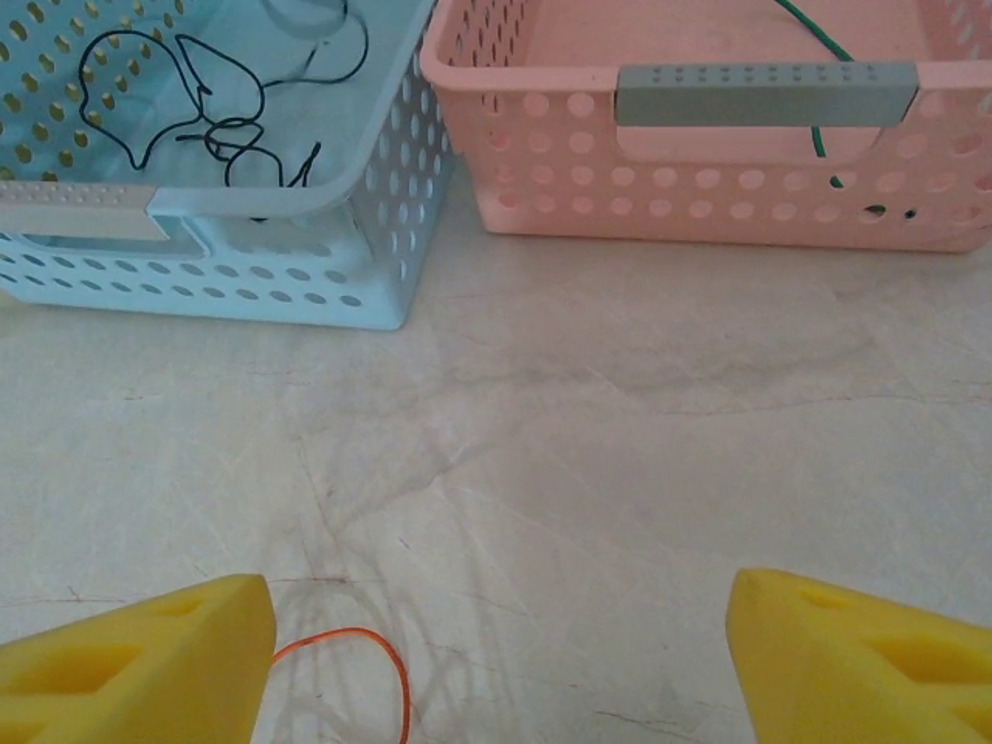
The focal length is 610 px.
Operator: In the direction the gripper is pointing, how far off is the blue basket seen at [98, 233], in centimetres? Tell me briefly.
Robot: Approximately 12.4 centimeters.
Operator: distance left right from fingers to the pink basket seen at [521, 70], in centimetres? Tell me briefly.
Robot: About 0.8 centimeters right, I think.
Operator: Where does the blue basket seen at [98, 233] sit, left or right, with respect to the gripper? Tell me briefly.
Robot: Left, that's it.
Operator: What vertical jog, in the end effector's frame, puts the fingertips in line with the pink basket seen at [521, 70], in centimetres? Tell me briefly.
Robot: Looks like 7.4 centimeters up.
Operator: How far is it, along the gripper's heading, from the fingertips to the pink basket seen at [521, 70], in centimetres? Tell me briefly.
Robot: Approx. 14.1 centimeters.
